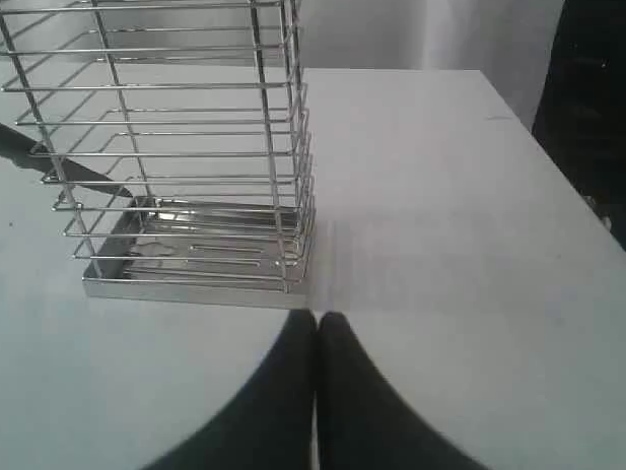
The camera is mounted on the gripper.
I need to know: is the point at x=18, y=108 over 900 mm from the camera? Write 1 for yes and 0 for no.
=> 0
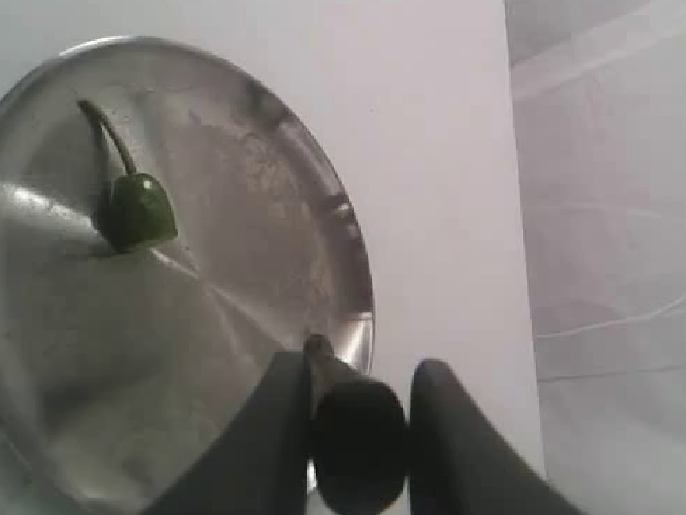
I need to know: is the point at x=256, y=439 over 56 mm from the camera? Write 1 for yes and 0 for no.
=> 1
